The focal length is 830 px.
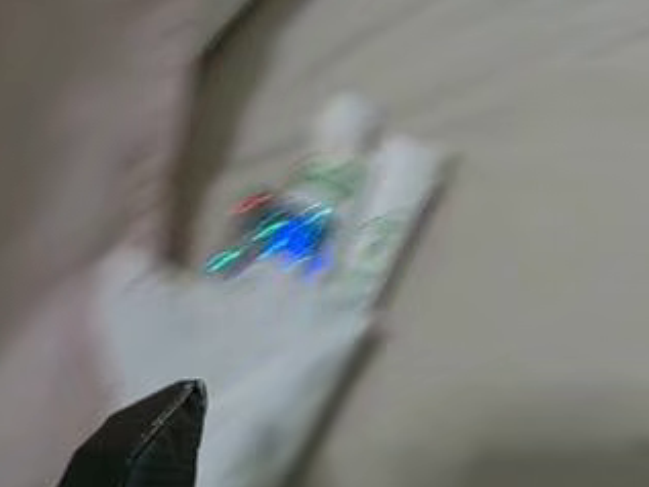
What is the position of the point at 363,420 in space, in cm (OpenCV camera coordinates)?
(0.9, 4.0, 18.7)

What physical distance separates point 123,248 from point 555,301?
100mm

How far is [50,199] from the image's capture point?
174 mm

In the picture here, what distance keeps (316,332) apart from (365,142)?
58 millimetres

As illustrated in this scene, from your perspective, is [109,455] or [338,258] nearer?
[109,455]

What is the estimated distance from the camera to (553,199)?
0.210 metres

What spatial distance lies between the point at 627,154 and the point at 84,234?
0.442 ft

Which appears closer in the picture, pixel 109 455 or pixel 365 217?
pixel 109 455

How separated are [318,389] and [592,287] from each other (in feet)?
0.229

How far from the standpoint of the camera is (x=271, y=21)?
261 mm

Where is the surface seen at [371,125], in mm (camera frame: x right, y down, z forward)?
(13, -31, 221)

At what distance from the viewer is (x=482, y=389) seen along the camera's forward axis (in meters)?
0.185

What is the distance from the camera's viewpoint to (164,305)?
0.602 ft

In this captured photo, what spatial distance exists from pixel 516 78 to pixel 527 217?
4.7 centimetres

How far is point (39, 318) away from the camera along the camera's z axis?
17.0cm

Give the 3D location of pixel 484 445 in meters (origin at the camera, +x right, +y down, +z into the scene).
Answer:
(0.035, 0.044, 0.177)

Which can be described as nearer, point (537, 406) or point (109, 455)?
point (109, 455)

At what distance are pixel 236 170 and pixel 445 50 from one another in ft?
0.234

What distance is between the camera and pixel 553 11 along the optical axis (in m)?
0.244

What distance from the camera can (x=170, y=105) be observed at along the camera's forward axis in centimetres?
20.6

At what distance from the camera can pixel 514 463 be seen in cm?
17.3
